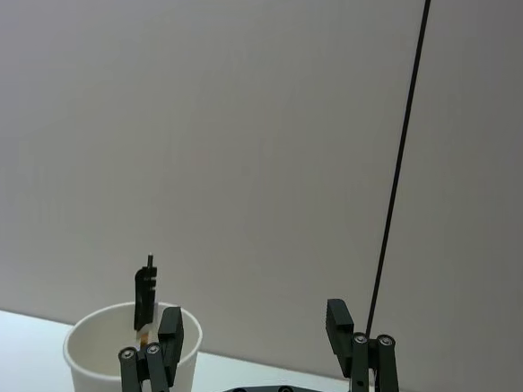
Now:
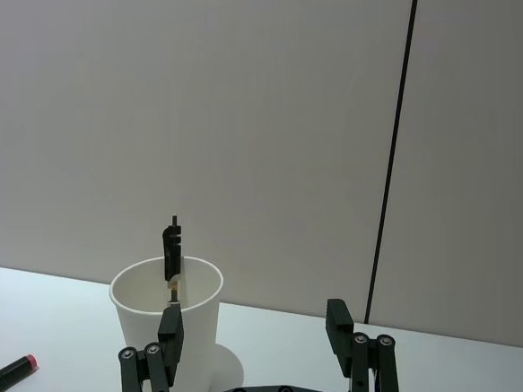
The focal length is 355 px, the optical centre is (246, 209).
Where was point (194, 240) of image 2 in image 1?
[171, 281]
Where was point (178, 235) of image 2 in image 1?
[154, 278]
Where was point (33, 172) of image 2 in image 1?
out of view
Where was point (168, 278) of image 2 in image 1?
[137, 328]
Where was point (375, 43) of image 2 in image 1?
[378, 82]
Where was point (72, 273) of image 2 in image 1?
[32, 310]
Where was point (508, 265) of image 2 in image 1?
[515, 327]
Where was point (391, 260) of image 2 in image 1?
[388, 314]
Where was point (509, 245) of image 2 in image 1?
[516, 304]
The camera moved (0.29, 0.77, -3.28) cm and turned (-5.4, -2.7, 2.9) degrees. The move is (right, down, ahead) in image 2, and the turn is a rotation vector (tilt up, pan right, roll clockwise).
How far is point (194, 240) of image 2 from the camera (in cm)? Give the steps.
Match in image 1: (171, 281)
Lens distortion: small
With the camera's turn undone = (171, 281) rotated by (5.4, 2.7, -2.9) degrees = (192, 249)
Shift in y = 249 − 240 = 9 px, too small to triangulate
Estimated depth ≈ 42.8 cm
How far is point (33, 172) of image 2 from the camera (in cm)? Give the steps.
Match in image 1: out of view, so can't triangulate
Estimated depth ≈ 45.4 cm
